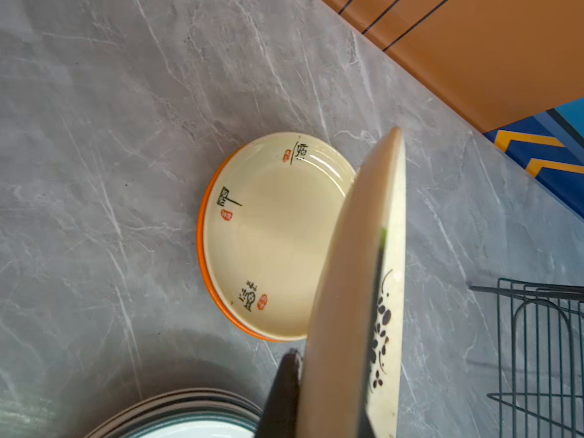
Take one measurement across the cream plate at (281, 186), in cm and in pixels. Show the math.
Real size ≈ 14.5 cm
Edge pixels: (237, 324), (296, 133)
Apparent size = sqrt((296 - 237)^2 + (324 - 133)^2) = 200 px
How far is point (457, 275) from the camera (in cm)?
39.7
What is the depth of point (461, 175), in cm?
43.3
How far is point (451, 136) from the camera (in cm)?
43.8
